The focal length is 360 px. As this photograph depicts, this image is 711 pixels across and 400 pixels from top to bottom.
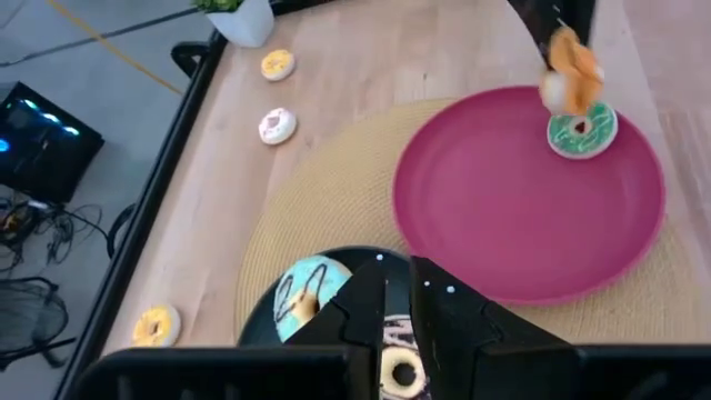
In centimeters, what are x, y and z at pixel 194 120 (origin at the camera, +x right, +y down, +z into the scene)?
(-23.7, -12.1, 51.9)

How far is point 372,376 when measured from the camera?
0.217 ft

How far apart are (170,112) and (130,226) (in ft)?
6.641

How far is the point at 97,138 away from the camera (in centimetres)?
229.9

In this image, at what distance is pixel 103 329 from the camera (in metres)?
0.389

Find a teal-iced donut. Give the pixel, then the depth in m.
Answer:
[302,291], 0.284 m

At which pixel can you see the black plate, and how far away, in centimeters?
[258, 322], 30.6 centimeters

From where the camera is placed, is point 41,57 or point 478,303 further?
point 41,57

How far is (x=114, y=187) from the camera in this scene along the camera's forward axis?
201.8 cm

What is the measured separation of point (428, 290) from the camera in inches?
3.21

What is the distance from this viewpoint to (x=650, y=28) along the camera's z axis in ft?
1.112

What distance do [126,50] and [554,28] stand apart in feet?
11.242

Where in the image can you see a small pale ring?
(397, 372)

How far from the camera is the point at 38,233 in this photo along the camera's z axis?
207.1cm

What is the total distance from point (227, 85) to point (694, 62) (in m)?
0.539

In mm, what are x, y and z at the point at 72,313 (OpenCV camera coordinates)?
(-1332, 513, 1660)

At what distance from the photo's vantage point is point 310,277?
281mm

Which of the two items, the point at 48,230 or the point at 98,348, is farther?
the point at 48,230

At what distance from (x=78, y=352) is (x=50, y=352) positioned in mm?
1663

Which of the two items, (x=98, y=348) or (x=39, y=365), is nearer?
(x=98, y=348)
